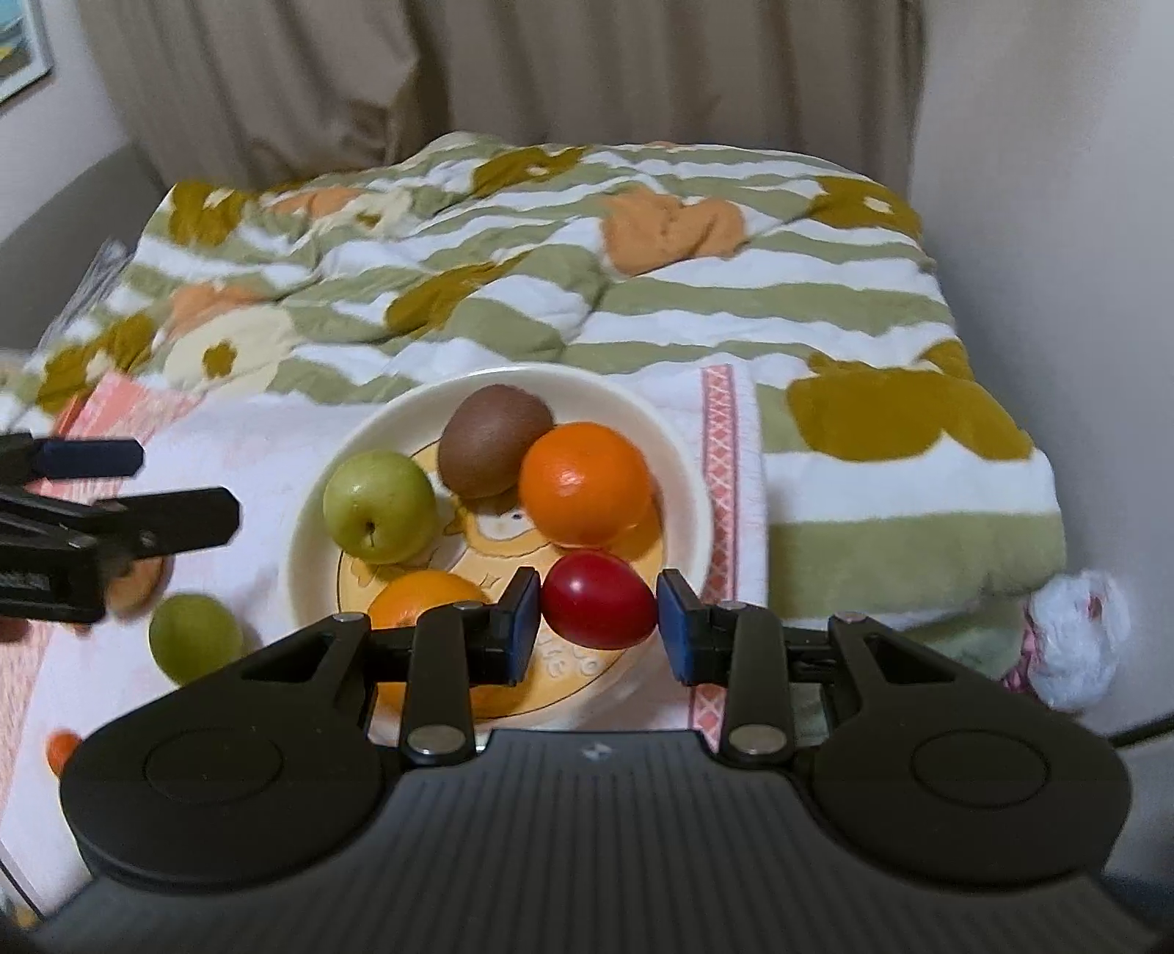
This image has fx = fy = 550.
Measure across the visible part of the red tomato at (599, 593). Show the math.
Physical size ≈ 2.6 cm
Edges: (599, 552), (599, 649)
Size in pixels = 649 − 552 = 97 px
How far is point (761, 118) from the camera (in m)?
1.072
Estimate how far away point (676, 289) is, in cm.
69.9
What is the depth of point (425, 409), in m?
0.292
